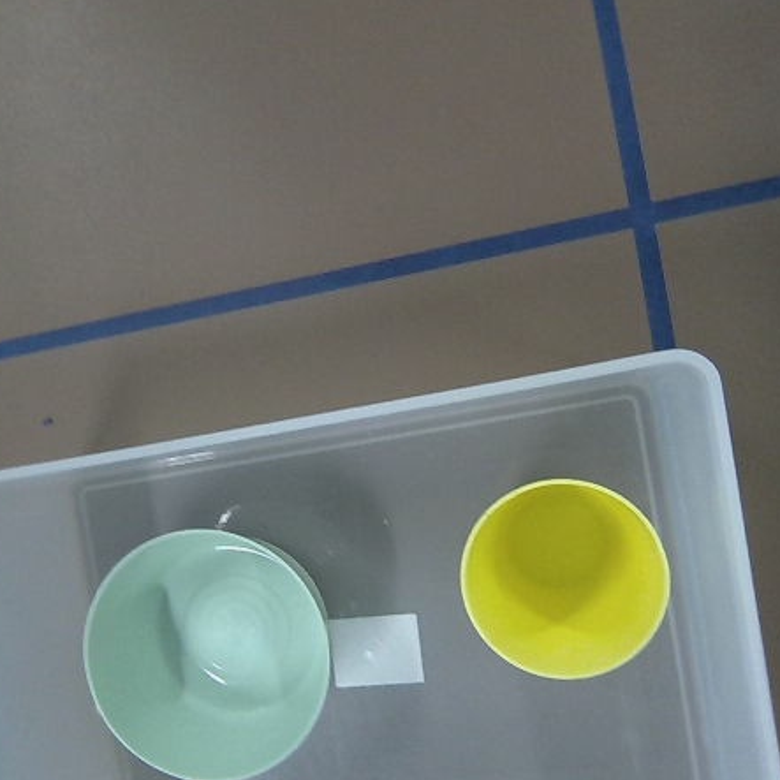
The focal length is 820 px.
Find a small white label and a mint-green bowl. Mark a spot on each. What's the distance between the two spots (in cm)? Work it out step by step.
Small white label: pixel (377, 652), depth ≈ 40.7 cm
Mint-green bowl: pixel (205, 638), depth ≈ 42.3 cm
Difference in the image plane ≈ 8.9 cm
Depth difference = 42.3 − 40.7 = 1.6 cm
Total distance = √(difference in the image plane² + depth difference²) = √(8.9² + 1.6²) = 9.0 cm
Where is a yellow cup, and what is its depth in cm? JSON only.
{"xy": [566, 567], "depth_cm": 38.5}
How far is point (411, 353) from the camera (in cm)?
39.9
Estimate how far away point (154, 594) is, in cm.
41.6
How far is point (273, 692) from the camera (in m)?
0.42
